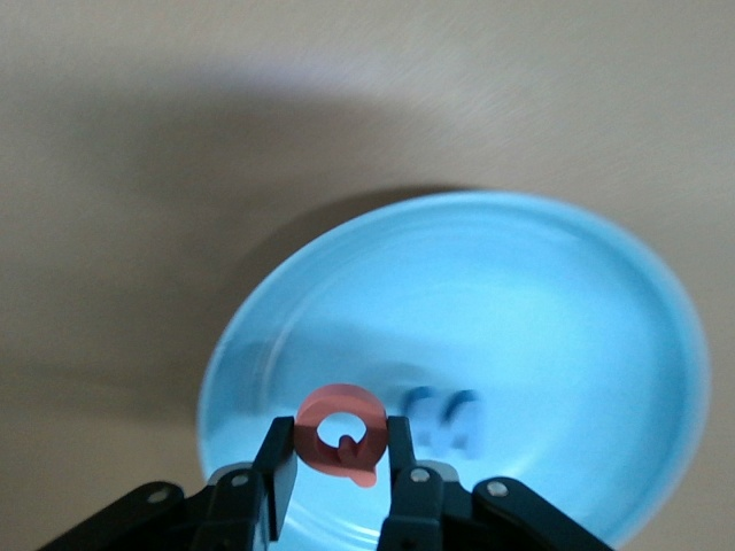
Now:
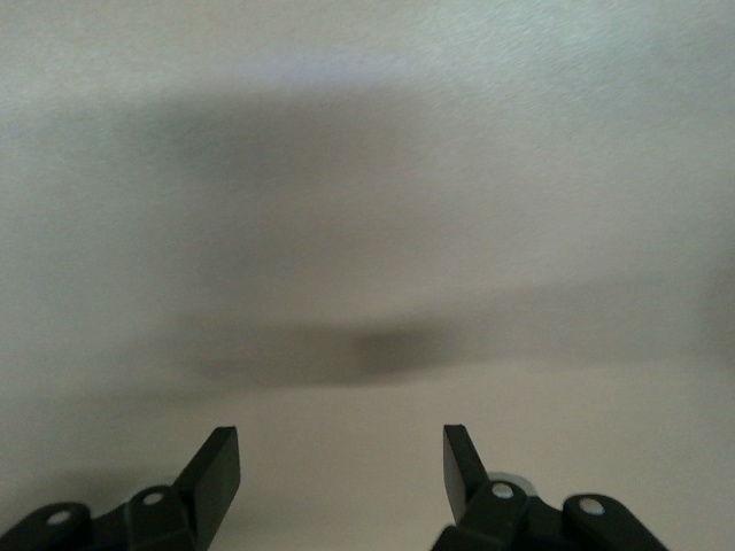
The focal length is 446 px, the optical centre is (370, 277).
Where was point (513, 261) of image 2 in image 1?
out of view
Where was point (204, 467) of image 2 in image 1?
on the gripper
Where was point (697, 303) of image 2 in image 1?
[116, 319]
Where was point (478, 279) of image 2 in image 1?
out of view
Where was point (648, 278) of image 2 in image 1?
[54, 273]
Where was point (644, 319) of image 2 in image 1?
[57, 323]
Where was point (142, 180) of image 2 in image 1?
out of view
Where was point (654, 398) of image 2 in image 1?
[81, 422]
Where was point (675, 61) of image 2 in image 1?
[52, 17]
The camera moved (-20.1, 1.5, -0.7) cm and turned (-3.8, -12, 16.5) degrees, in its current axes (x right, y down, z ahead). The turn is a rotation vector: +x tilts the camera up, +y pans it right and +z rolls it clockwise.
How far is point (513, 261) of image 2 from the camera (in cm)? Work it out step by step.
Same point in image 1: out of view, so can't triangulate
Depth by eye ≈ 19.2 cm
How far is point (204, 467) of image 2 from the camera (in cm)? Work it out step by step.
Same point in image 1: it moves with the camera, so can't triangulate
Depth by eye ≈ 12.4 cm
